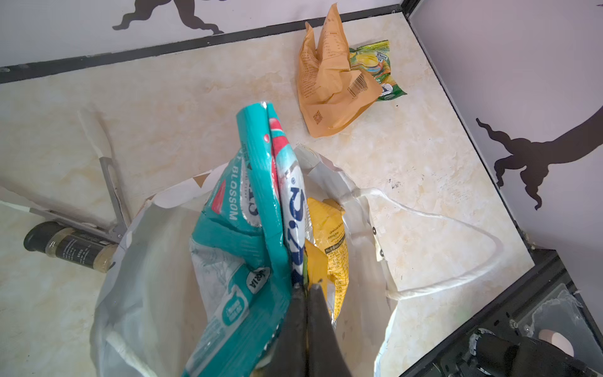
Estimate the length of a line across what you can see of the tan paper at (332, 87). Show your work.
Real span ≈ 19.4 cm
Edge pixels: (305, 36), (351, 121)
Apparent span = √((351 - 305)² + (121 - 36)²) = 97 px
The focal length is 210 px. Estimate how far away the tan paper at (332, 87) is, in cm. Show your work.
Distance = focal length × real span / apparent span = 210 × 19.4 / 97 = 42.0 cm
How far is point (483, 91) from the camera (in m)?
0.54
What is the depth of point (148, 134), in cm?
38.5
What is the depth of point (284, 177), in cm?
9.0
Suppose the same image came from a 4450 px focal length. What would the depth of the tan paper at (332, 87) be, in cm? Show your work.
Distance = focal length × real span / apparent span = 4450 × 19.4 / 97 = 890.0 cm
